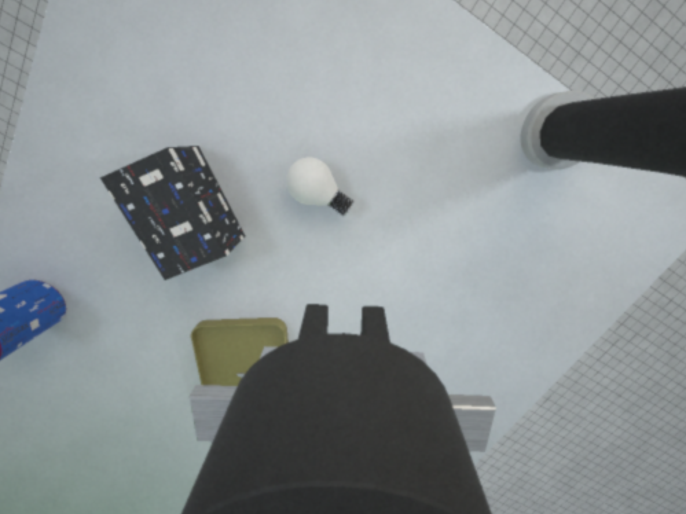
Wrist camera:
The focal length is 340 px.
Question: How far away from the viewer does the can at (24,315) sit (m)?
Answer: 0.434

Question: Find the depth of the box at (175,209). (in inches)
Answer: 14.6

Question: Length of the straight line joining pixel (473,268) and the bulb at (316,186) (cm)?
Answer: 25.8

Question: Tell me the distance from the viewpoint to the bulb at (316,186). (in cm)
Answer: 39.2

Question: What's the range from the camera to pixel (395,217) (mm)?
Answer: 461

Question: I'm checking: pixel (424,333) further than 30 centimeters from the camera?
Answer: yes

